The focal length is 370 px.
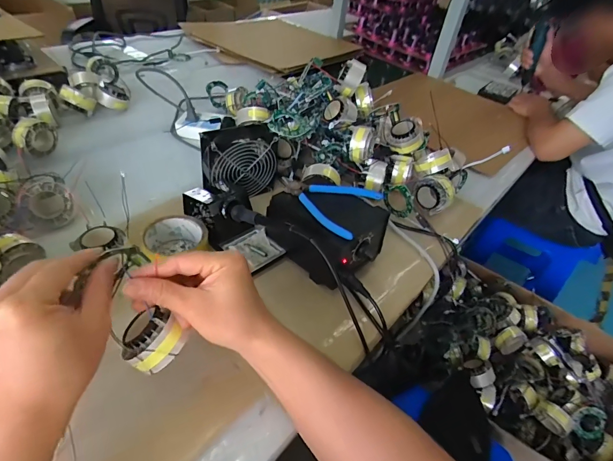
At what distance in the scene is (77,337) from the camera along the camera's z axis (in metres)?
0.27

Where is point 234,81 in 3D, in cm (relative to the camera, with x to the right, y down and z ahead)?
(-21.1, -43.8, 108.1)

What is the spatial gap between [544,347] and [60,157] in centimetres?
112.2

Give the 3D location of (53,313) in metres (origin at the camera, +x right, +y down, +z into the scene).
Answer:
(-0.178, 0.059, 0.260)

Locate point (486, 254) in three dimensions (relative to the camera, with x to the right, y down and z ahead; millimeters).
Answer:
(743, 101, 1517)

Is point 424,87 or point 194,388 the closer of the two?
point 194,388

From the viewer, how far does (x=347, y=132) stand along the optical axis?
68.1cm

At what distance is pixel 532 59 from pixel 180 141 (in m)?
1.01

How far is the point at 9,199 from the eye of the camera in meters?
0.54

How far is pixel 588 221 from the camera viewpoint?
1030 mm

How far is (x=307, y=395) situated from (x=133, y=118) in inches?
29.27

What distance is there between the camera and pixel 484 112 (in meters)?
1.12

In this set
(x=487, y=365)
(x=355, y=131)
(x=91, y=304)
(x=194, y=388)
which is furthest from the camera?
(x=487, y=365)

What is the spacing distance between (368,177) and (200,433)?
0.46 meters

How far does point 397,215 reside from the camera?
0.65 metres

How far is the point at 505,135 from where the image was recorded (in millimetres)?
1048

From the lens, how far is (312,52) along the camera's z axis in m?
1.42

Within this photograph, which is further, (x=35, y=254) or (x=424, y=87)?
(x=424, y=87)

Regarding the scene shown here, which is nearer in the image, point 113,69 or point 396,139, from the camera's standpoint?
point 396,139

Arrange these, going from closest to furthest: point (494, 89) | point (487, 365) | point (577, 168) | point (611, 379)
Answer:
point (487, 365)
point (611, 379)
point (577, 168)
point (494, 89)

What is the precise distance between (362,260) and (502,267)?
126.7cm

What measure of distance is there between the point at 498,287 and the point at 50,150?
1135 mm

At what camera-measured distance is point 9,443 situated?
0.23 m
